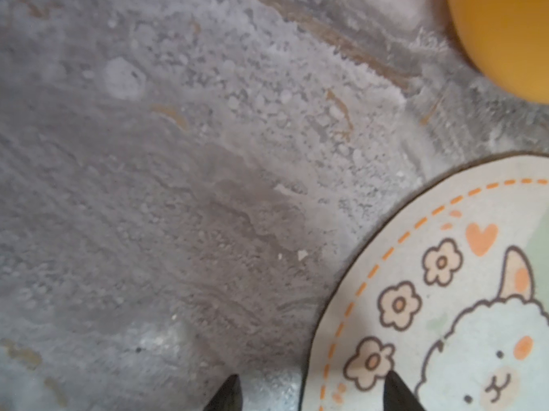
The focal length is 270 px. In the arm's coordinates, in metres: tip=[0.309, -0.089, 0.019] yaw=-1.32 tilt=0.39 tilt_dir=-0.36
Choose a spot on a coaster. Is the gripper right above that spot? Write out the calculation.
Coaster: at (520, 318)
Where the gripper would land: (311, 370)
Offset right in the picture ~ 0.093 m
Offset up in the picture ~ 0.009 m
Picture right, in the arm's axes = (cos(yaw), sin(yaw)) = (cos(-1.32), sin(-1.32)) = (0.248, -0.969)
Picture up, in the arm's axes = (-sin(yaw), cos(yaw)) = (0.969, 0.248)
Move = offset right * picture right + offset up * picture up = 0.093 * (0.248, -0.969) + 0.009 * (0.969, 0.248) = (0.032, -0.088) m
Goal = tip + move = (0.309, -0.089) + (0.032, -0.088) = (0.341, -0.177) m
Distance to move = sqrt(0.032**2 + (-0.088)**2) = 0.094 m
Lined up (within 0.02 m)? 0.094 >= 0.02, so no
